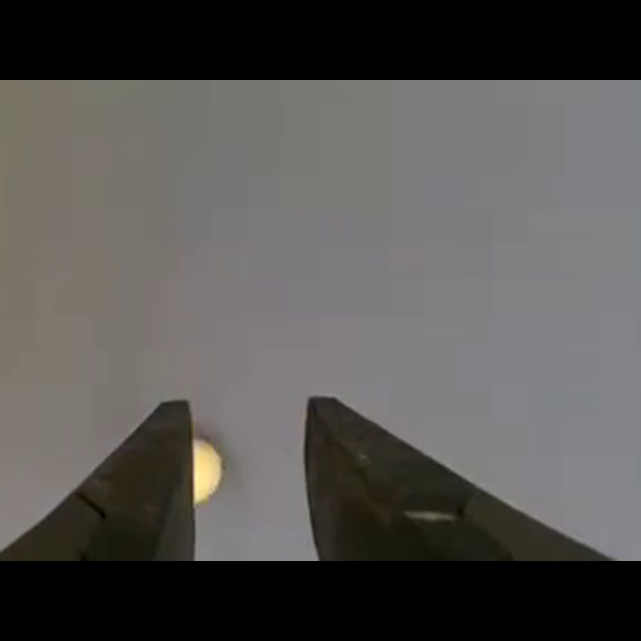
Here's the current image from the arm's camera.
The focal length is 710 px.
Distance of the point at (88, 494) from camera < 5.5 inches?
Yes.
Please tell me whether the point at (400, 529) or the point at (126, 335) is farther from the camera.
The point at (126, 335).
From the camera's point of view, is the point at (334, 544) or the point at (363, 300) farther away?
The point at (363, 300).
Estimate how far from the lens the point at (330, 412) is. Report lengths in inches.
About 4.0 inches.
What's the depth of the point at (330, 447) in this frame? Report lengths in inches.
About 3.7 inches.
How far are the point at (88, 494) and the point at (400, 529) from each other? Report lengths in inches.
About 1.2 inches.
